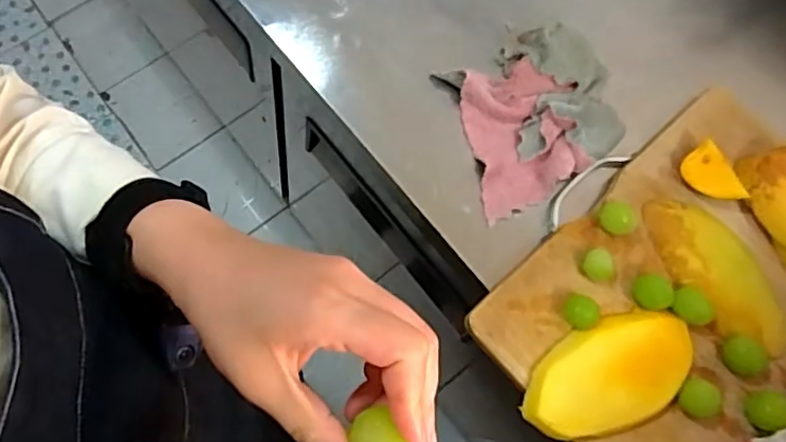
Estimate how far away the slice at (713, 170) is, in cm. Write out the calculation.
Opposite edges: (697, 144), (745, 201)
Actual span ≈ 6.7 cm
Span in pixels = √((745 - 697)² + (201 - 144)²) = 75 px
Focal length ≈ 610 px
Depth = focal length × actual span / span in pixels = 610 × 6.7 / 75 = 54.5 cm
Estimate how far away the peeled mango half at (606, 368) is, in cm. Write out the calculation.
Opposite edges: (522, 415), (693, 343)
Actual span ≈ 15.1 cm
Span in pixels = √((693 - 522)² + (415 - 343)²) = 186 px
Depth = focal length × actual span / span in pixels = 610 × 15.1 / 186 = 49.5 cm
